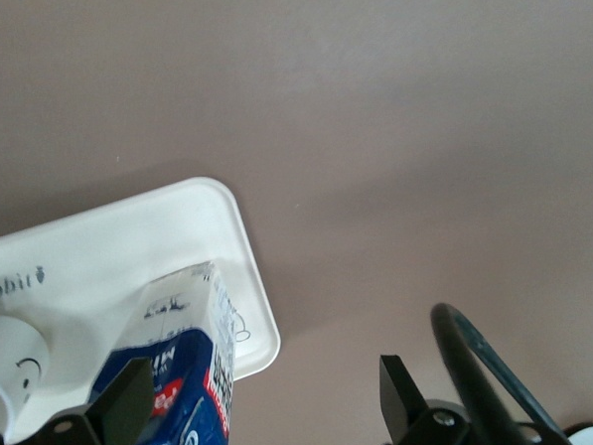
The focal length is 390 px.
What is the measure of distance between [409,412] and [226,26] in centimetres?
33.8

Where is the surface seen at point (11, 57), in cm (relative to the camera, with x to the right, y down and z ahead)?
(-23.6, -13.7, 31.2)

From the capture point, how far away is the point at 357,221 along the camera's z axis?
413 mm

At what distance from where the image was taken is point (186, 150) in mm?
359

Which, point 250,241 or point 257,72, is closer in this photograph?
point 257,72

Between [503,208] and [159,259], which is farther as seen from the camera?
[503,208]

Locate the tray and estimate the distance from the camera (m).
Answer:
(120,240), 0.361 m

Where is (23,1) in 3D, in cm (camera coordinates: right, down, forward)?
(-22.0, -17.8, 30.4)

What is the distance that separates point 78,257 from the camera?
0.356 meters

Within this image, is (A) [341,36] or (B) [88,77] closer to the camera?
(B) [88,77]

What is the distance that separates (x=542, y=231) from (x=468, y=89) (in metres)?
0.203

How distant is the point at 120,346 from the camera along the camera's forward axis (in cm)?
25.7

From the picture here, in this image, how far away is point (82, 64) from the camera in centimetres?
32.4

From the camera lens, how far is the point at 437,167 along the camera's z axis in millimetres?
417

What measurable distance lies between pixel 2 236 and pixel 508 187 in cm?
52.3

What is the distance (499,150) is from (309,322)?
0.936 ft

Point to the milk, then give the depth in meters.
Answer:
(180, 379), 0.196 meters

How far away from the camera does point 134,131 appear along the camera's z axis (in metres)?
0.345

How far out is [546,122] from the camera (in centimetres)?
43.1
